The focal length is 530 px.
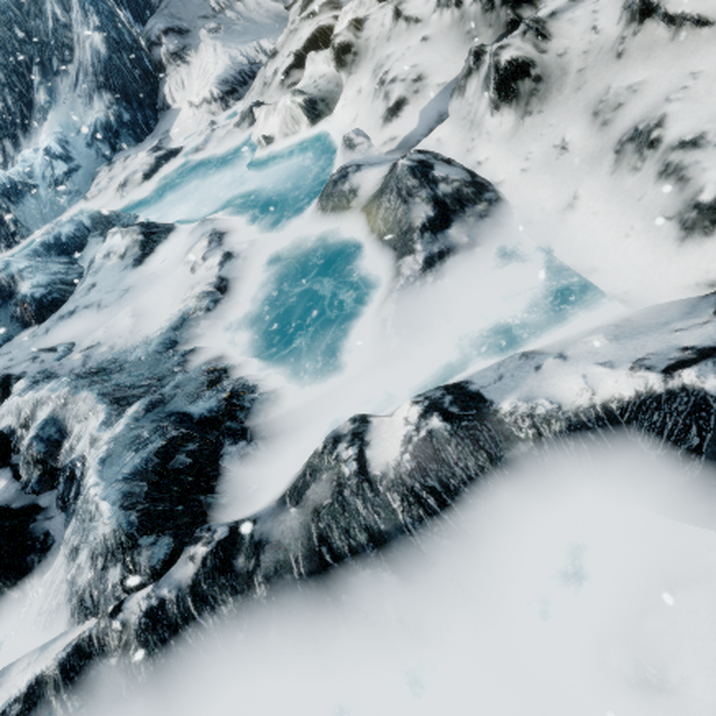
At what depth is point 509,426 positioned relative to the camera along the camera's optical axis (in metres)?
3.24

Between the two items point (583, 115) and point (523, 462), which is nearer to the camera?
point (523, 462)

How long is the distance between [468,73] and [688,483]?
17.9 ft

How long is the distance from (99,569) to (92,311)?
493cm

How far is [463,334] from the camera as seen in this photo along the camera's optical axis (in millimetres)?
4311

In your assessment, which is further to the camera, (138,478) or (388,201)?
(388,201)

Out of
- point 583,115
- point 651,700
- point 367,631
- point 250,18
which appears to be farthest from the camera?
point 250,18

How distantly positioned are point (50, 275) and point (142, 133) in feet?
24.5

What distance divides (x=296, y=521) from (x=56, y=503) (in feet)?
8.46

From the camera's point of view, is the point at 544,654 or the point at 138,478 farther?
the point at 138,478

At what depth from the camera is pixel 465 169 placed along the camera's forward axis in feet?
17.4

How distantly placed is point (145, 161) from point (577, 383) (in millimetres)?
11624

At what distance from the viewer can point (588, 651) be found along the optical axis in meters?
2.62

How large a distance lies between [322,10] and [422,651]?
12.4 m

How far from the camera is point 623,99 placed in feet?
14.1

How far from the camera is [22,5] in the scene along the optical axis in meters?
15.9

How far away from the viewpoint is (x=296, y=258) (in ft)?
21.6

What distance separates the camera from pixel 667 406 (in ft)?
9.04

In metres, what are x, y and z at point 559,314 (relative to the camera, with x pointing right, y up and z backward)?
(1.62, 0.36, -4.10)

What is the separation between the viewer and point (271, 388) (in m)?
4.85

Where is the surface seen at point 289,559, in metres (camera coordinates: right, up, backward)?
(-0.41, -1.24, -3.42)

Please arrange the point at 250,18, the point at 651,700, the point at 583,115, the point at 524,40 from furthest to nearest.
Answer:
the point at 250,18, the point at 524,40, the point at 583,115, the point at 651,700

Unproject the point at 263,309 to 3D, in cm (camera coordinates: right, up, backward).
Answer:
(-107, 58, -611)
